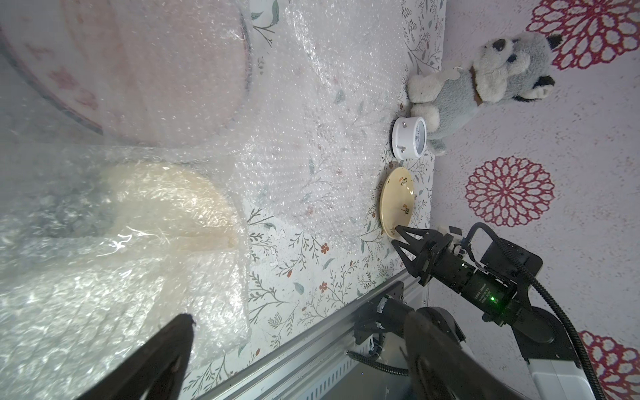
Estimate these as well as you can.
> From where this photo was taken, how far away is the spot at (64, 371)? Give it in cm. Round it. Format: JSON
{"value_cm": 15}
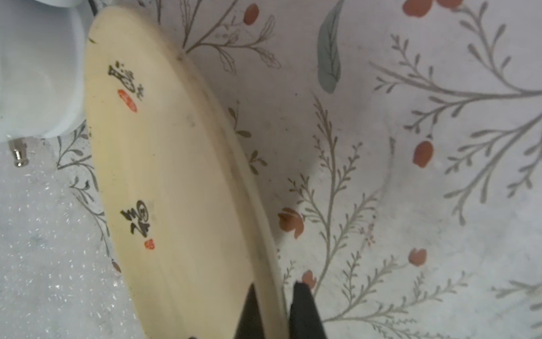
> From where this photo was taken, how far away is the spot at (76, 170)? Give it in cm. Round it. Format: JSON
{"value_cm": 20}
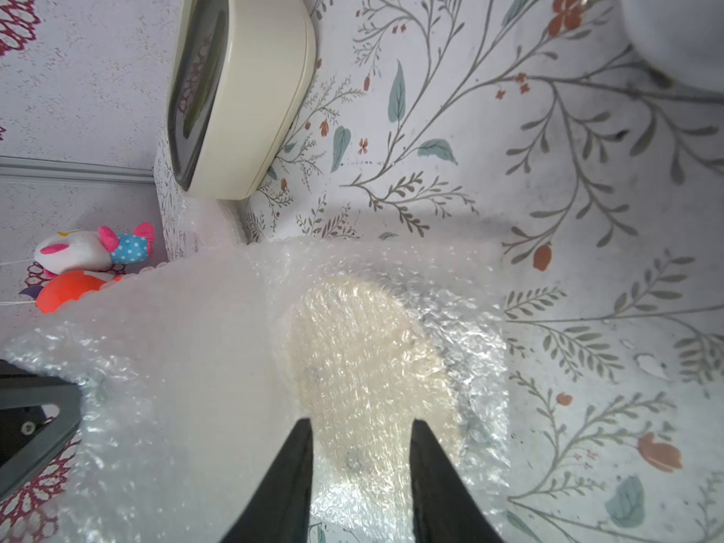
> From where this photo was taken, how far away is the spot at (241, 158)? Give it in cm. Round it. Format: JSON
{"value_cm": 28}
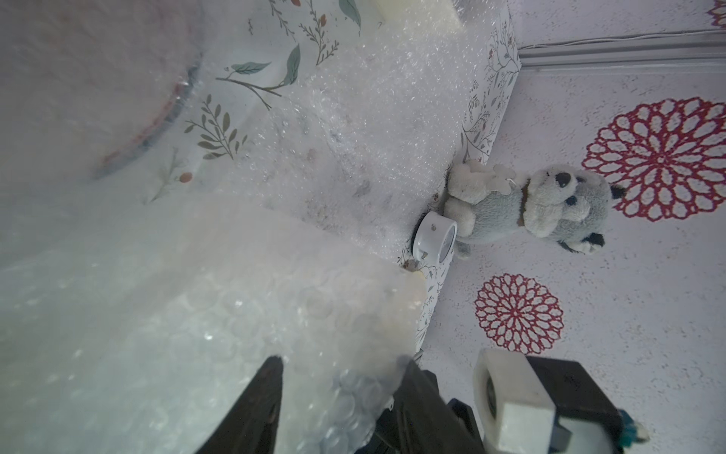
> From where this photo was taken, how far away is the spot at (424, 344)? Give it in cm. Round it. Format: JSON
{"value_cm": 74}
